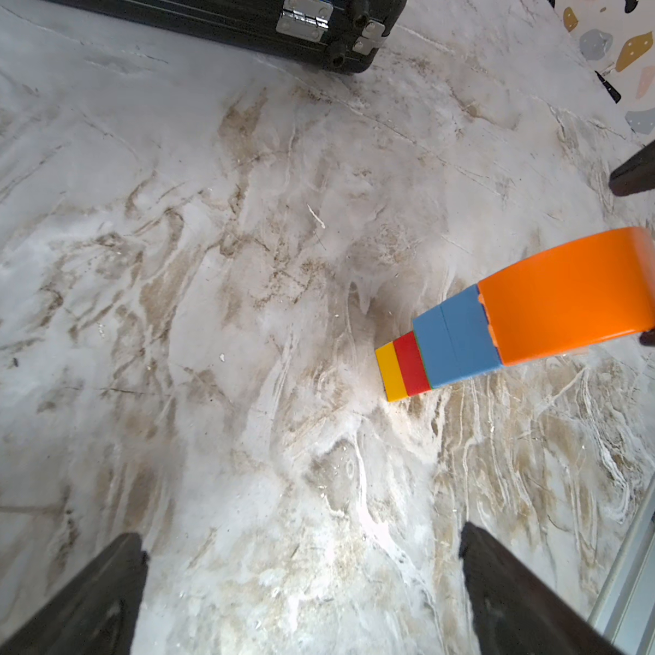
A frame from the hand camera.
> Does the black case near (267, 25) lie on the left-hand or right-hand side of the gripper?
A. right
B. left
B. left
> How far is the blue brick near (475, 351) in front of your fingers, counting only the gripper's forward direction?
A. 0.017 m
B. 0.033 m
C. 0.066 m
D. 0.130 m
C. 0.066 m
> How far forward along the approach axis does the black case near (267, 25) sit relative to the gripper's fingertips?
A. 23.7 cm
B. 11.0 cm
A. 23.7 cm
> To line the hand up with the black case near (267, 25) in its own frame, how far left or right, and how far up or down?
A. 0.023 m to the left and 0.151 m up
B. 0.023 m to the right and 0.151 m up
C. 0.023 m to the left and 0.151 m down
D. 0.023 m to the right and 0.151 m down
A. 0.023 m to the left and 0.151 m up
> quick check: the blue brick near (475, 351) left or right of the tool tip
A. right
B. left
A. right
